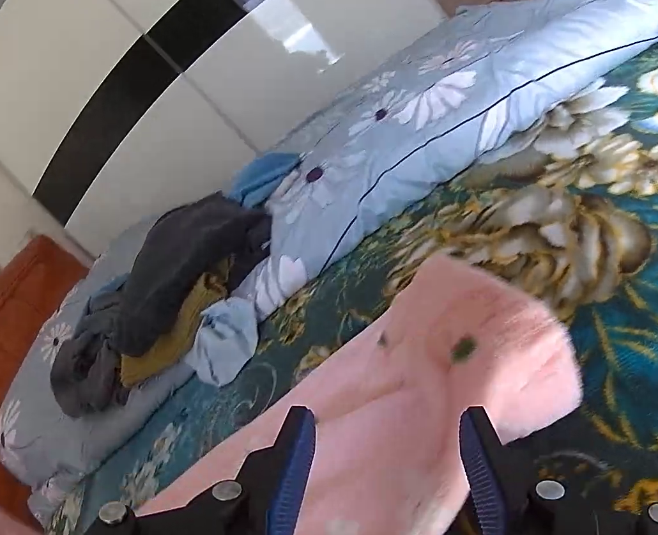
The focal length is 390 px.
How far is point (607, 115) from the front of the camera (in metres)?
0.303

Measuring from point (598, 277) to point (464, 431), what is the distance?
17.4 cm

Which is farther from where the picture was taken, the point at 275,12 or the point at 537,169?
the point at 275,12

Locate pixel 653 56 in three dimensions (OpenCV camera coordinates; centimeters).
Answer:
(37.7, -28.3, 30.6)

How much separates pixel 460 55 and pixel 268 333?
0.627 m

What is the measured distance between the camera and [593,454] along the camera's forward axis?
0.140m

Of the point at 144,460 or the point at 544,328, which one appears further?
the point at 144,460

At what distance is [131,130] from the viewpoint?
162.9cm

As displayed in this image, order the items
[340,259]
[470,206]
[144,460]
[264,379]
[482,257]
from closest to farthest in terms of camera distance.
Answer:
[482,257], [470,206], [264,379], [340,259], [144,460]

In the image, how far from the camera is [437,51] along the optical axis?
835 millimetres

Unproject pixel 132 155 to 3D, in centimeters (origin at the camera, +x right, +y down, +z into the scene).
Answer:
(-96.4, -56.3, 168.9)

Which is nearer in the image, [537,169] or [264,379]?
[537,169]

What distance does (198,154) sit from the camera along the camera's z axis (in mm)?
1724

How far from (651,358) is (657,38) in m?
0.451

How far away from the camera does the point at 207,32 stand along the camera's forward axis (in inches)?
56.91

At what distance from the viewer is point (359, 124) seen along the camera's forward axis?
749mm

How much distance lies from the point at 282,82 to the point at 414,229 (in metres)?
1.451

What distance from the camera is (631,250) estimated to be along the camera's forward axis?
0.199 meters

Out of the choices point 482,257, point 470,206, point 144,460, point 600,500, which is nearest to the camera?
point 600,500

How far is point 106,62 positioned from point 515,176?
6.184 ft

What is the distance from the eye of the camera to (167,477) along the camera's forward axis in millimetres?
438

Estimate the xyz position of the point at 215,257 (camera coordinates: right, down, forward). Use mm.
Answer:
(-161, -16, 542)

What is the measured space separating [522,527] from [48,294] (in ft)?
6.061
